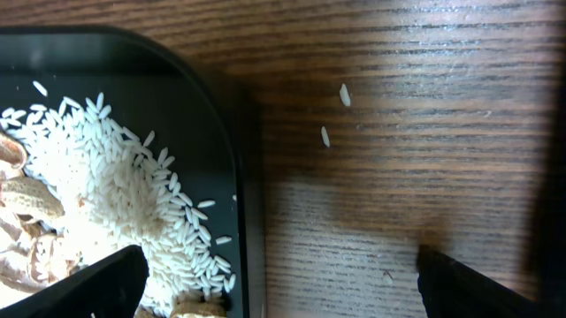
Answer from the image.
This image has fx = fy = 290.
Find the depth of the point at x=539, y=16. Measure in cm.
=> 7.1
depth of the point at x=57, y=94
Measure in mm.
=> 105
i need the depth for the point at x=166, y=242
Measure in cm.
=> 11.1
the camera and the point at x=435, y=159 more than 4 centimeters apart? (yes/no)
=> Yes.
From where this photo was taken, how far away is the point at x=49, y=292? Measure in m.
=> 0.062
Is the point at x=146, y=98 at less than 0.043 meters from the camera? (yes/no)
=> No.
